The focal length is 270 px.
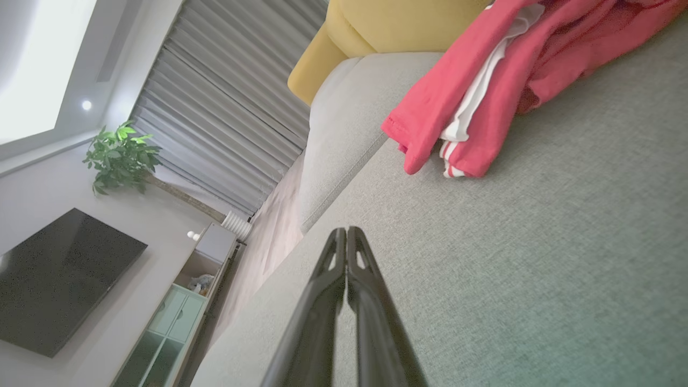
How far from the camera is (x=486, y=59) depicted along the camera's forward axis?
179mm

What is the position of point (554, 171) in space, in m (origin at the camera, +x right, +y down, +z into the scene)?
(0.126, -0.026, 0.156)

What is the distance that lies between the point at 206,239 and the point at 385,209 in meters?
2.955

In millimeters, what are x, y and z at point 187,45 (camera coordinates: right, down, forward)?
(-1831, -1970, 3015)

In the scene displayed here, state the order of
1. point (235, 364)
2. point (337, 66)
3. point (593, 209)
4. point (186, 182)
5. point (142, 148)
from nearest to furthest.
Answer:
point (593, 209)
point (235, 364)
point (337, 66)
point (142, 148)
point (186, 182)

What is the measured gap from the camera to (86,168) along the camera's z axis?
2841mm

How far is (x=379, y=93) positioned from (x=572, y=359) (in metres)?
0.647

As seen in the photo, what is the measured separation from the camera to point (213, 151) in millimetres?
3651

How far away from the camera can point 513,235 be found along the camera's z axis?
0.156 metres

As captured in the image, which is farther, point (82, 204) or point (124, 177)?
point (124, 177)

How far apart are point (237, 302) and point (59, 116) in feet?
9.319

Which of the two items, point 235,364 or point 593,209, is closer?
point 593,209

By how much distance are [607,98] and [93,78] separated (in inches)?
163.24

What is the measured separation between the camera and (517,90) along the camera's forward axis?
0.546 ft

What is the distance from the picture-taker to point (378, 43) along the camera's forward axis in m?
1.205

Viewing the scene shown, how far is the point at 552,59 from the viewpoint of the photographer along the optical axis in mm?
159

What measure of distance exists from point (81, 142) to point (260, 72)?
2.278m

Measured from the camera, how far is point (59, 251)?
6.624ft

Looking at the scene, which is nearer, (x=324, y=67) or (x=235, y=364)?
(x=235, y=364)

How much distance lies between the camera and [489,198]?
0.183 metres

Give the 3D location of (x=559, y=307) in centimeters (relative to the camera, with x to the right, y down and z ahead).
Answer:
(10.1, 4.3, 12.1)

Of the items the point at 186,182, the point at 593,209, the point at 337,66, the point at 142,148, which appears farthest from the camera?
the point at 186,182

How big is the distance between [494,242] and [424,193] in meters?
0.088
